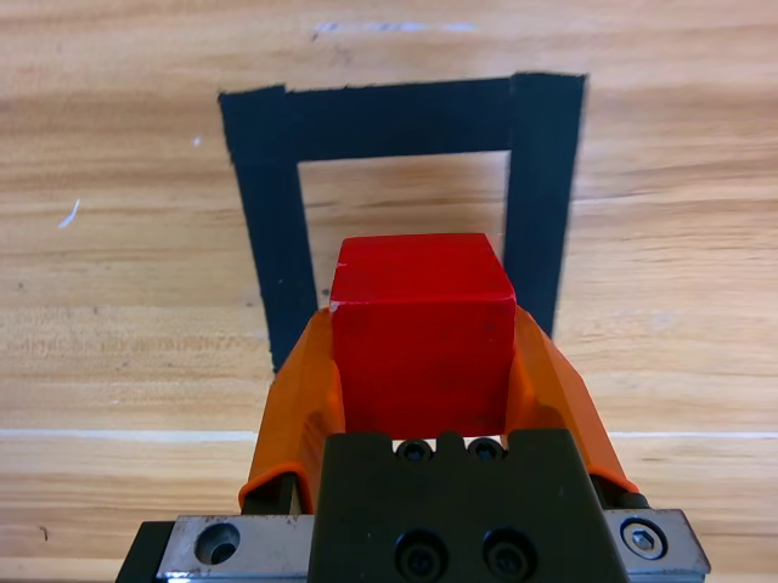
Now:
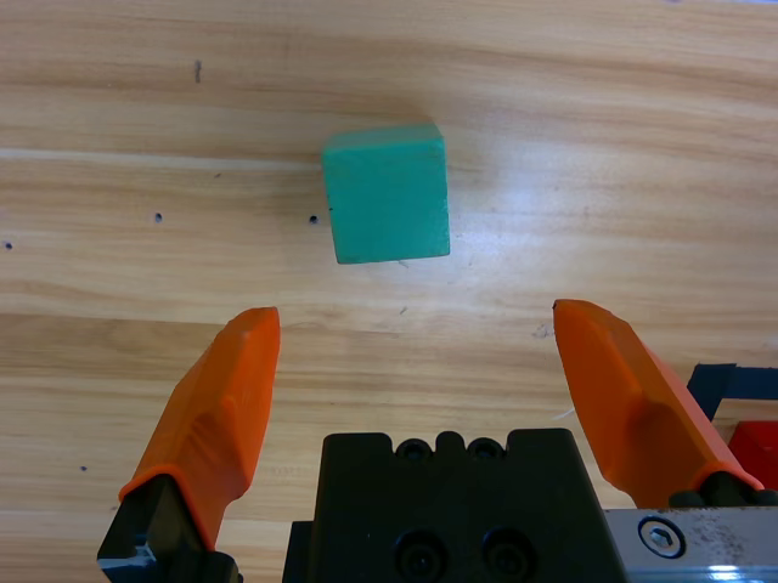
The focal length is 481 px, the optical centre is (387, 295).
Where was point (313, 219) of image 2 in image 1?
out of view
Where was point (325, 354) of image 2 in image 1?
out of view
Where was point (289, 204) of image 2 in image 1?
out of view
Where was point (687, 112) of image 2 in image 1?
out of view
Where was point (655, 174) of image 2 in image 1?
out of view
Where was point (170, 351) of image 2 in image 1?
out of view
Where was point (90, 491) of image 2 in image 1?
out of view
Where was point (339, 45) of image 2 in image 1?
out of view
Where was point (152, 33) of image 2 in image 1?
out of view
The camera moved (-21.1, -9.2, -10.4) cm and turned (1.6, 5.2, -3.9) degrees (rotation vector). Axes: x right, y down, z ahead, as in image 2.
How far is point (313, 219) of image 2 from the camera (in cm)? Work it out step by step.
Same point in image 1: out of view, so can't triangulate
Depth by eye ≈ 20.5 cm
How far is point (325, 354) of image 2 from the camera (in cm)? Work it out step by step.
Same point in image 1: out of view, so can't triangulate
Depth by eye ≈ 23.6 cm
